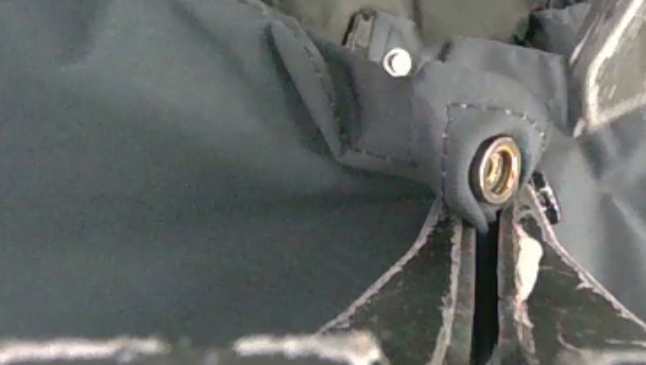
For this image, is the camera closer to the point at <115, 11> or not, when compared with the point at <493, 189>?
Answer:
no
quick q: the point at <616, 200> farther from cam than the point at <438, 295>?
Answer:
yes
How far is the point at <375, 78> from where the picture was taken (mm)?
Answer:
247
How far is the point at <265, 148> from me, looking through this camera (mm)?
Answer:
237
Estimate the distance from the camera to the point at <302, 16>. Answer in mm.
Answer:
259
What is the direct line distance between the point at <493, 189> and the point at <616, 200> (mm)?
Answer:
180
